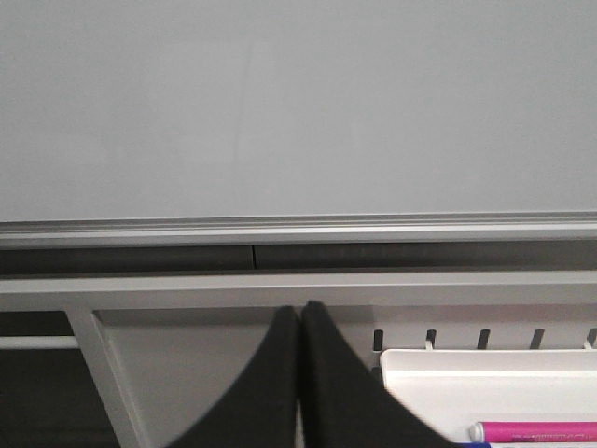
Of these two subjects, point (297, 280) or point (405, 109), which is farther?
point (297, 280)

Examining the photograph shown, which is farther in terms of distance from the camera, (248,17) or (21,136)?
(21,136)

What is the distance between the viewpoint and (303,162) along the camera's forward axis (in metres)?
0.27

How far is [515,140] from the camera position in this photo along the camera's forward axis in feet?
0.87

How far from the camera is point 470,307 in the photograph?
34.2 centimetres

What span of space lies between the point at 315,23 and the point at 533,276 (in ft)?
0.74

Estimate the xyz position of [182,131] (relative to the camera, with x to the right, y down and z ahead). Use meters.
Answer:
(-0.069, -0.048, 0.265)

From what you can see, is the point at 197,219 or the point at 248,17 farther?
the point at 197,219

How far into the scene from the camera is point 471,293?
326 mm

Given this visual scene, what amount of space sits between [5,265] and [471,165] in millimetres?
326

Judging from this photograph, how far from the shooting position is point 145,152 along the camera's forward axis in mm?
272

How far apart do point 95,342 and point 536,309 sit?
1.100 ft

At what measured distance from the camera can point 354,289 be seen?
31.8 centimetres

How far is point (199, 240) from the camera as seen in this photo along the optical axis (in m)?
0.30

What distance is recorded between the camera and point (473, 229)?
295 millimetres

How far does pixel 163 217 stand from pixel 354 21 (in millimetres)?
166

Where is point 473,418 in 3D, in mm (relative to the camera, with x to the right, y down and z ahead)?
(119, 142, 322)
